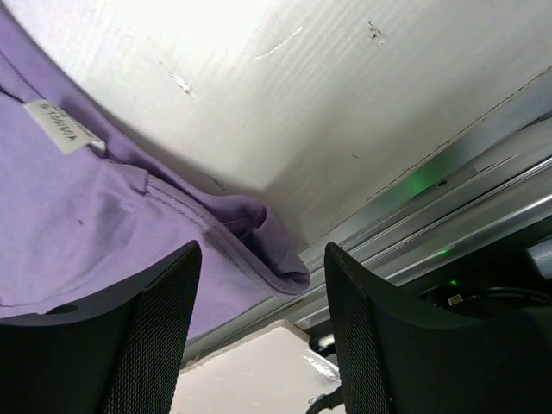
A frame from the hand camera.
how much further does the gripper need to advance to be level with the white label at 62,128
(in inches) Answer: 1.2
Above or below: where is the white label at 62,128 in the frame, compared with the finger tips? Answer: above
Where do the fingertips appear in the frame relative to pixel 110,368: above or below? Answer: above
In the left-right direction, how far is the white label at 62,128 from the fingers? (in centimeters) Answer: left 8.1
